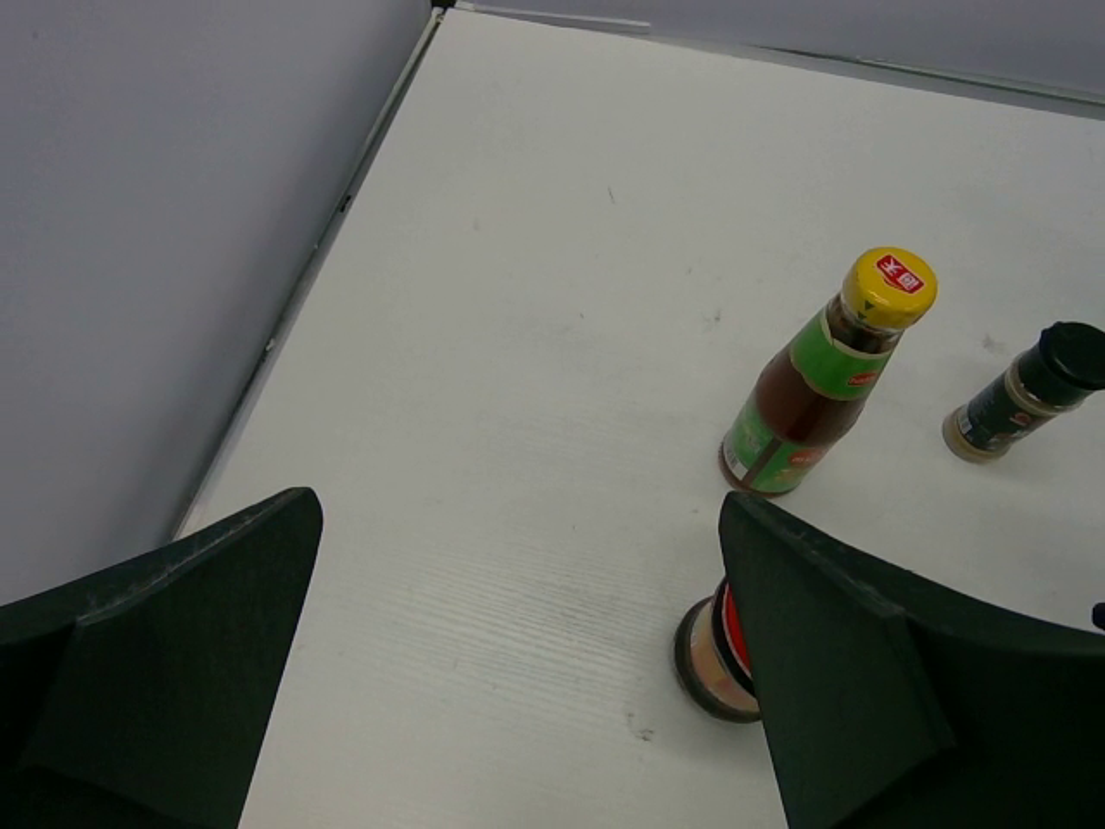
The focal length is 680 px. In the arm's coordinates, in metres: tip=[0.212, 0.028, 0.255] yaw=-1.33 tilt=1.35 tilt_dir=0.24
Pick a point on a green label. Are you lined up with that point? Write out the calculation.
Green label: pixel (838, 372)
Where the gripper would land if it went straight down: (534, 659)
Error right in the picture ~ 0.129 m
Error up in the picture ~ 0.097 m
Picture right, in the arm's axes = (cos(yaw), sin(yaw)) = (cos(-1.33), sin(-1.33)) = (0.238, -0.971)
Picture up, in the arm's axes = (-sin(yaw), cos(yaw)) = (0.971, 0.238)
Move = error right * picture right + error up * picture up = 0.129 * (0.238, -0.971) + 0.097 * (0.971, 0.238) = (0.125, -0.102) m
New position = tip + move = (0.212, 0.028) + (0.125, -0.102) = (0.337, -0.074) m
Length of the move = sqrt(0.125**2 + (-0.102)**2) = 0.161 m
Lined up (within 0.02 m)? 0.161 >= 0.02, so no
